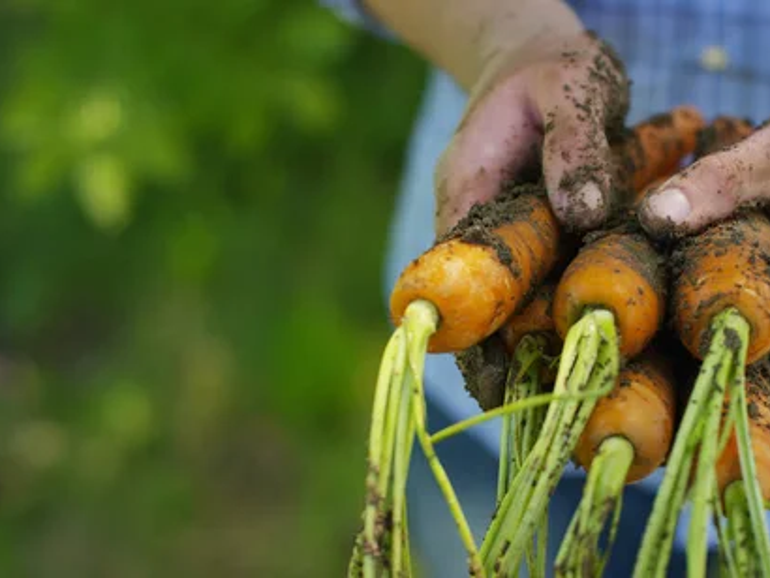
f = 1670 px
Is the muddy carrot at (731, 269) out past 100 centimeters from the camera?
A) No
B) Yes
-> A
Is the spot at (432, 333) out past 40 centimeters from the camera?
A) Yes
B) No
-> A
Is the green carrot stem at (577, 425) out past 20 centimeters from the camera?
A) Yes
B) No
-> A
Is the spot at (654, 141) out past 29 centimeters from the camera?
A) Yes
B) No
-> A
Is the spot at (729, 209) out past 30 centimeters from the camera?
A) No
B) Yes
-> B
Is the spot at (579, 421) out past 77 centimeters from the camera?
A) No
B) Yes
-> A
